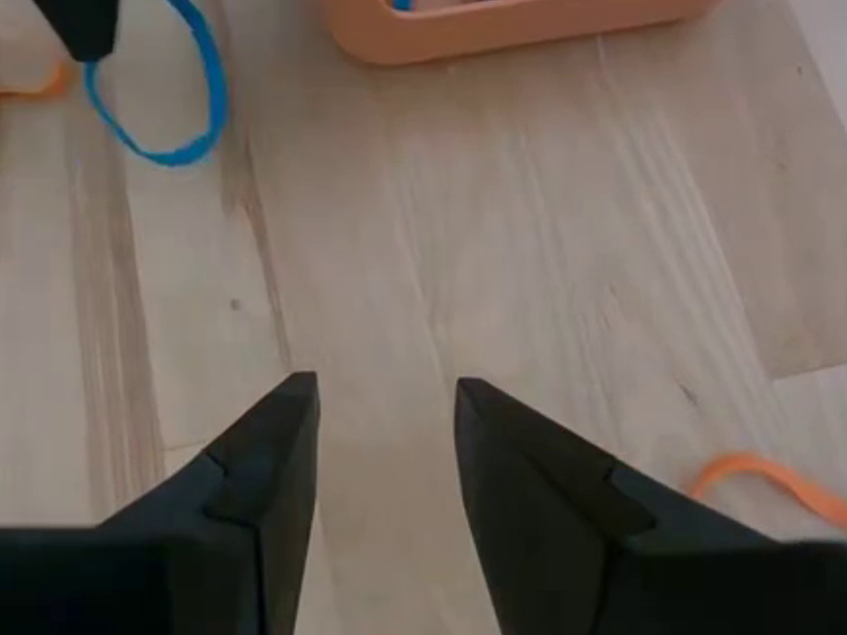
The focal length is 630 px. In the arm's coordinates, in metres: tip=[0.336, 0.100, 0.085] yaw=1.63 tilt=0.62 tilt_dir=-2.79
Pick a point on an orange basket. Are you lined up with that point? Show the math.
Orange basket: at (389, 35)
Going straight down, the gripper lands at: (424, 418)
Gap right in the picture ≈ -0.005 m
Gap up in the picture ≈ 0.114 m
Picture right, in the arm's axes = (cos(yaw), sin(yaw)) = (cos(1.63), sin(1.63)) = (-0.059, 0.998)
Picture up, in the arm's axes = (-sin(yaw), cos(yaw)) = (-0.998, -0.059)
Move = gap right × picture right + gap up × picture up = -0.005 × (-0.059, 0.998) + 0.114 × (-0.998, -0.059) = (-0.113, -0.012) m
Goal = tip + move = (0.336, 0.100) + (-0.113, -0.012) = (0.223, 0.088) m
Distance to move = √((-0.113)² + (-0.012)²) = 0.114 m
Lined up (within 0.02 m)? 0.114 ≥ 0.02, so no
